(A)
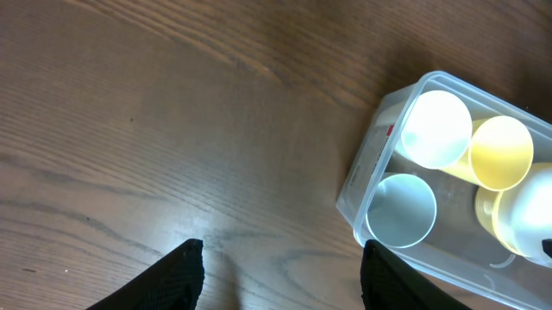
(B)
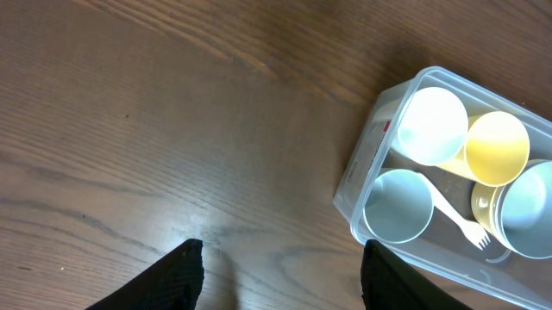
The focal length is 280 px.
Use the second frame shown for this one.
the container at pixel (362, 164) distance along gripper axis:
19.7 centimetres.
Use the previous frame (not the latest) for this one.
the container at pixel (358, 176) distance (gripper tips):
24.8 centimetres.
